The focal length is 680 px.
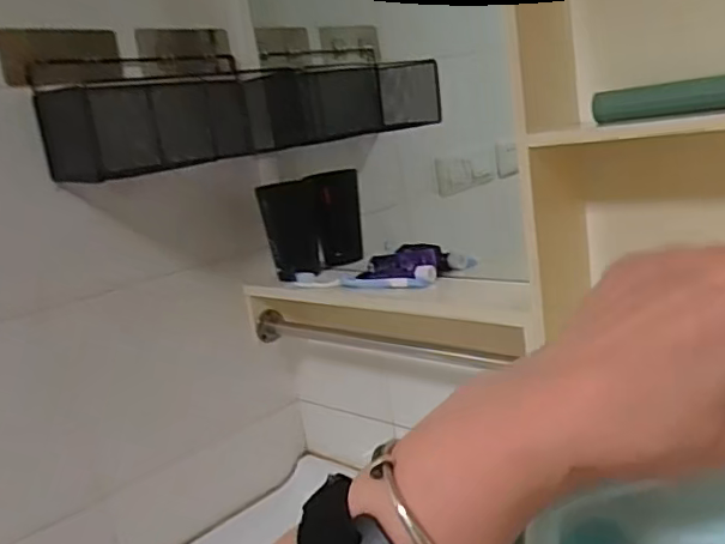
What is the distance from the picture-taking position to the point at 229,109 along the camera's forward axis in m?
0.980

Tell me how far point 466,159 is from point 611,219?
71.0cm

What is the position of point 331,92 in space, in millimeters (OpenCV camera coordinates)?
(-51, -298, 1125)

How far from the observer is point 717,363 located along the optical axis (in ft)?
0.649

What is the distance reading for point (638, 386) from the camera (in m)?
0.204

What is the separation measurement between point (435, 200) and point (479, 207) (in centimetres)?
10.0

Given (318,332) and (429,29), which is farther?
(429,29)

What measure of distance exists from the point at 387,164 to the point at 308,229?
391 mm

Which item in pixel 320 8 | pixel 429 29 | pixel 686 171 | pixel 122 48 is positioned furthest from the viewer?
pixel 429 29

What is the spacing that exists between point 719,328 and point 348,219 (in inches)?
31.51

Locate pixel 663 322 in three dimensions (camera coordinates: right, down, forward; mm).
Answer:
(95, 16, 209)

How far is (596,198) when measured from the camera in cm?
65.5

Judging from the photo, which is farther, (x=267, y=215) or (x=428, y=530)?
(x=267, y=215)

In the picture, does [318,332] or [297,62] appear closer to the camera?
[318,332]

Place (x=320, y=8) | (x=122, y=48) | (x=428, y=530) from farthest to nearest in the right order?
(x=320, y=8) > (x=122, y=48) > (x=428, y=530)

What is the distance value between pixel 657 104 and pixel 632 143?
2.72 inches

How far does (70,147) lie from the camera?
0.765 metres

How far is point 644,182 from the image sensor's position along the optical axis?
0.638 meters

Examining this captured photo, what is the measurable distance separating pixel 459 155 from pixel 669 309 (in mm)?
1161

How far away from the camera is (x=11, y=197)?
870 mm

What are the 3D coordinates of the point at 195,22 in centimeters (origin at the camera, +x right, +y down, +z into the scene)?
(-24.7, -37.1, 101.5)

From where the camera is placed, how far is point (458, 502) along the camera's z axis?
0.677 ft

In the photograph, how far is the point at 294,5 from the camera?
107.6 cm
